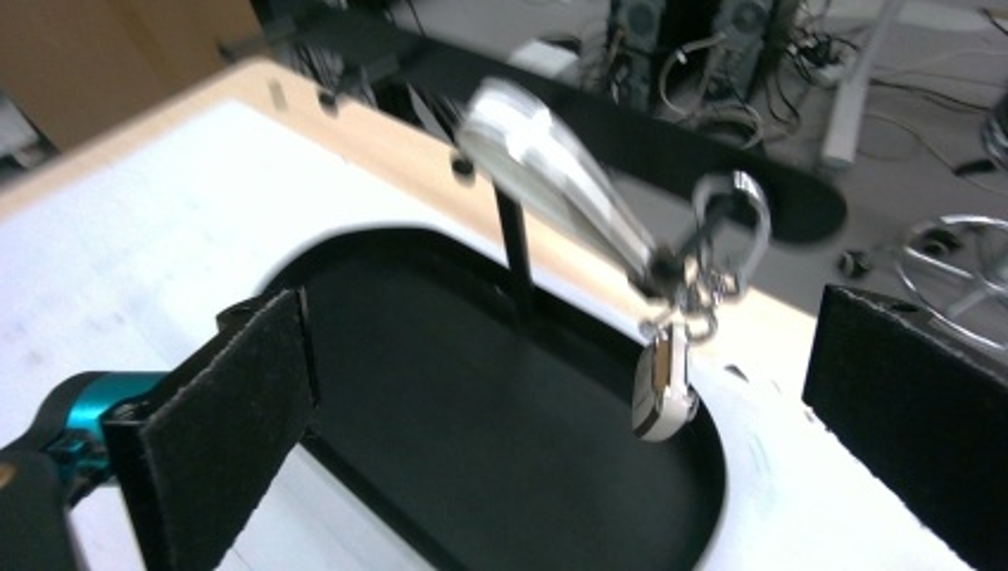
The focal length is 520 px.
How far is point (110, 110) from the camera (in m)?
1.563
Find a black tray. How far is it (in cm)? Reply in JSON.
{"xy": [471, 429], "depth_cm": 29.3}
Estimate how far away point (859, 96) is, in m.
1.374
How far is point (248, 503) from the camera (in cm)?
7.1
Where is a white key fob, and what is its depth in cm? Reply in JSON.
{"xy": [666, 398], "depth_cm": 17.2}
